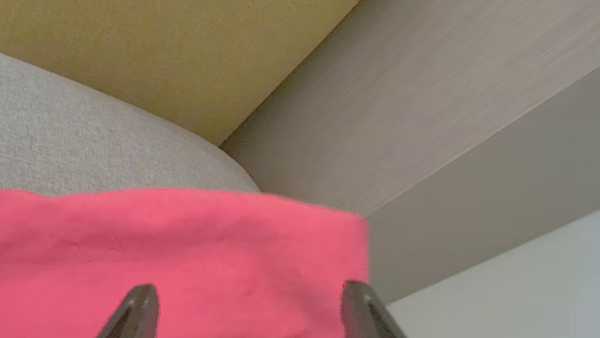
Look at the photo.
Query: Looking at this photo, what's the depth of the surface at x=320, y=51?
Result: 0.477 meters
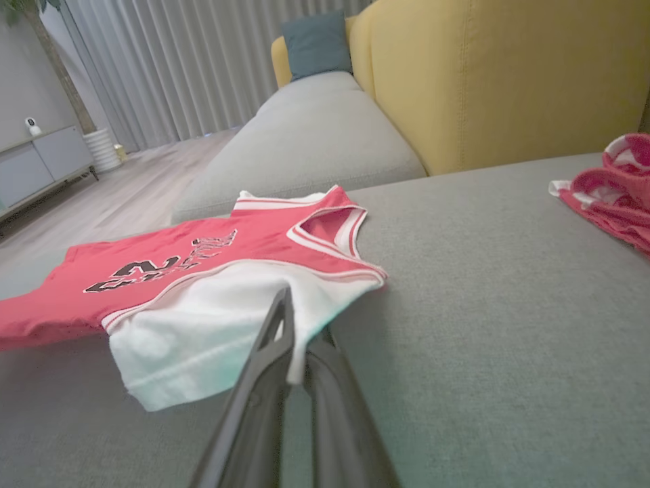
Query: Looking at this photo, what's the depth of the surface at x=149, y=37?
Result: 3.314 meters
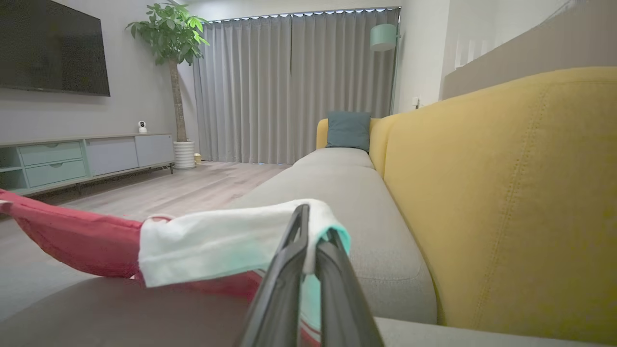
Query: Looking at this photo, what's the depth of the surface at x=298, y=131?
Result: 3.611 meters
